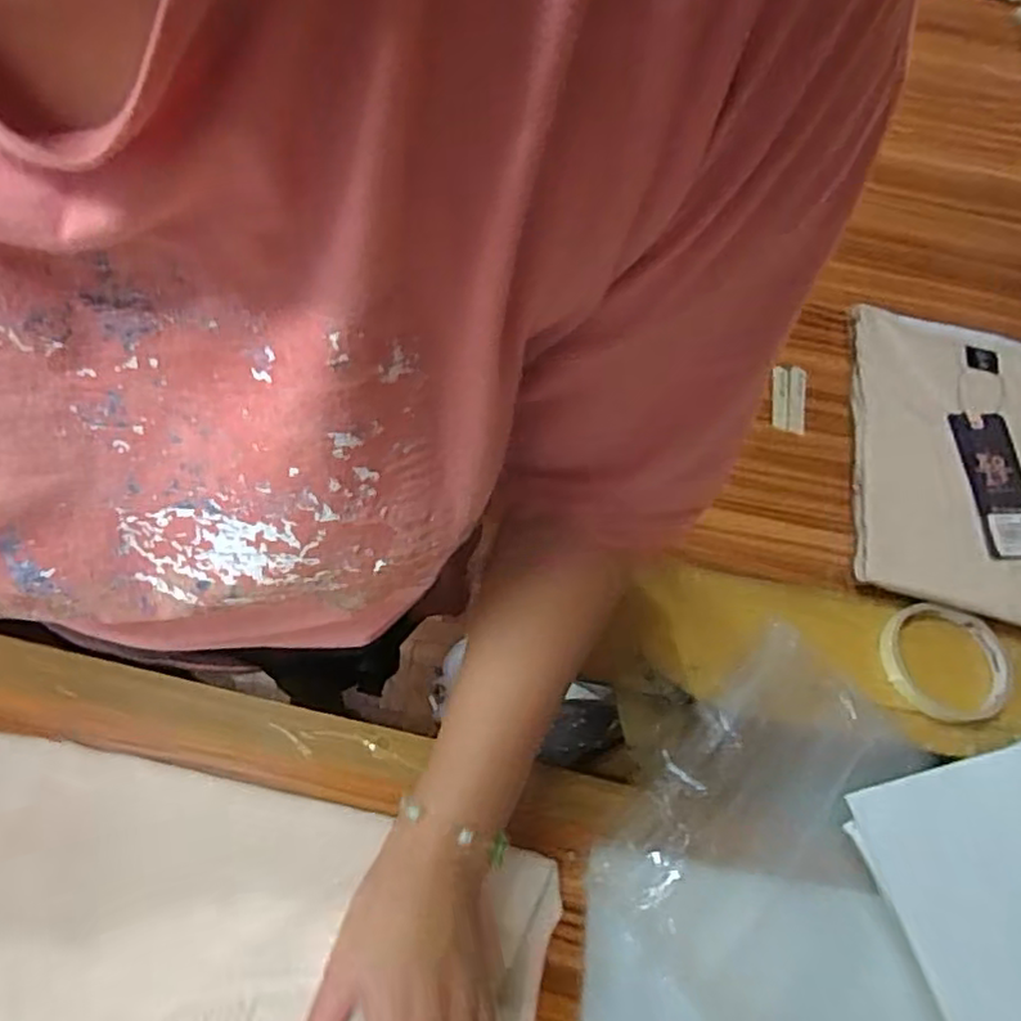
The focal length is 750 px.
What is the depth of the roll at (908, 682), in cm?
51.8
